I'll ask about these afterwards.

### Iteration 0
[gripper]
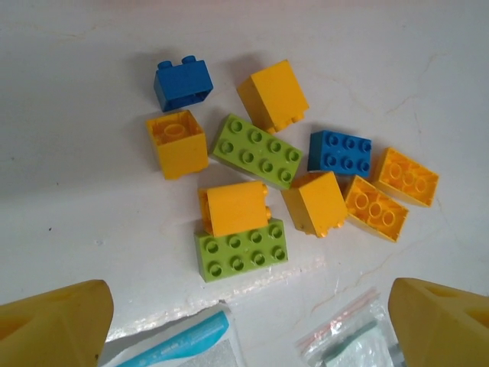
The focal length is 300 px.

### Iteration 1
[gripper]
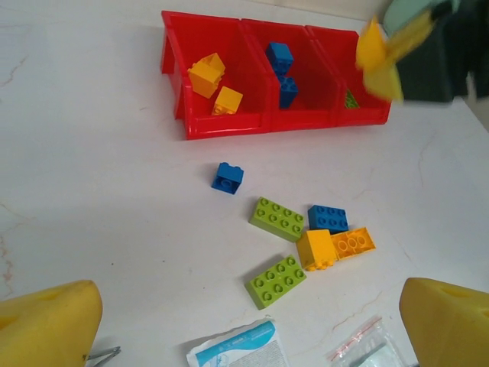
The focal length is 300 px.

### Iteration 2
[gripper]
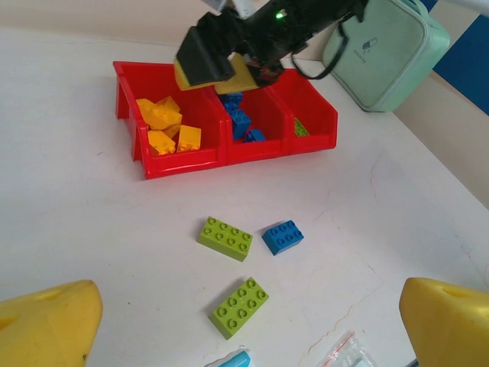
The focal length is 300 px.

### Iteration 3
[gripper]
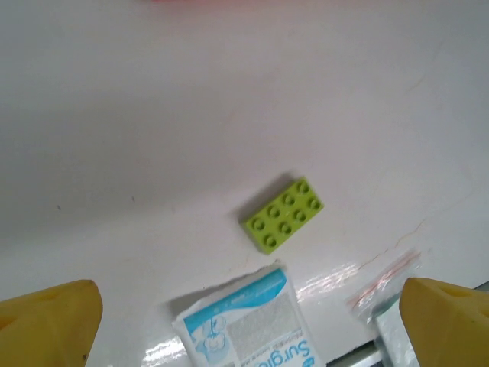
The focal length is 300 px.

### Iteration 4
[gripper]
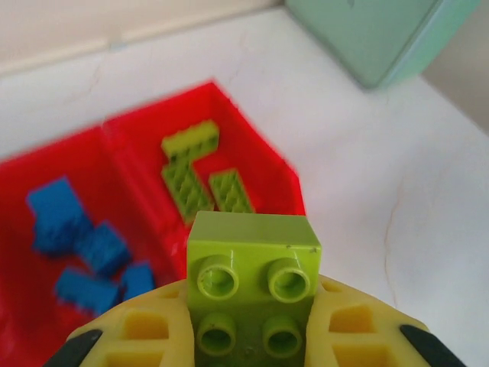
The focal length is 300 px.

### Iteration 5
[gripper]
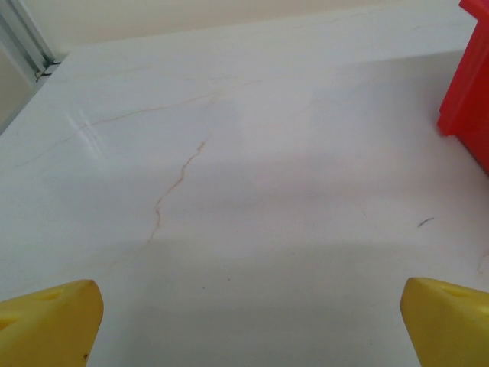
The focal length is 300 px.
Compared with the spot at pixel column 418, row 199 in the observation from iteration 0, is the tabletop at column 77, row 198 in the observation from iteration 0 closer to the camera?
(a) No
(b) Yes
b
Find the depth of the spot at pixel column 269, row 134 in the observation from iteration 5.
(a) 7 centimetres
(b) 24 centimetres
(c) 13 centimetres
b
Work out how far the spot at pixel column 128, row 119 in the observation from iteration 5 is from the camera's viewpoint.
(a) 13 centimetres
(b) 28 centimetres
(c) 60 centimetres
b
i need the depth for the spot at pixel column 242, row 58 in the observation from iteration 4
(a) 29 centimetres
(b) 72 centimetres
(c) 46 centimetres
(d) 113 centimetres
c
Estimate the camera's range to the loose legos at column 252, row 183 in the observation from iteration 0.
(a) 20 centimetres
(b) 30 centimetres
a
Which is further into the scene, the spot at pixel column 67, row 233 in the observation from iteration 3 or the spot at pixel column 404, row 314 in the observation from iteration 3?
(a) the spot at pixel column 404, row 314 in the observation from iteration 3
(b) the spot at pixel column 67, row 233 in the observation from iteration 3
b
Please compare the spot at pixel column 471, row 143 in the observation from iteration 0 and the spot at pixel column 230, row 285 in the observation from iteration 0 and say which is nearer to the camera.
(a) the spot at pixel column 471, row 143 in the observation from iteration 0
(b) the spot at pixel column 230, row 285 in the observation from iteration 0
b
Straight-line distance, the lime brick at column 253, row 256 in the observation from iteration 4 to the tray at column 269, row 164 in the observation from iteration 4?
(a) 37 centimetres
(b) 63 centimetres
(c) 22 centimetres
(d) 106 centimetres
c
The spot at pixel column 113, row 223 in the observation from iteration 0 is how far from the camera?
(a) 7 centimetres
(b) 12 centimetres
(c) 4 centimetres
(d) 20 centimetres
d
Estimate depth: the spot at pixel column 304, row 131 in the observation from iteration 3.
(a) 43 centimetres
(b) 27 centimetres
b
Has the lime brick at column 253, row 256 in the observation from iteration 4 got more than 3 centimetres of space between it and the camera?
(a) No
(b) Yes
b
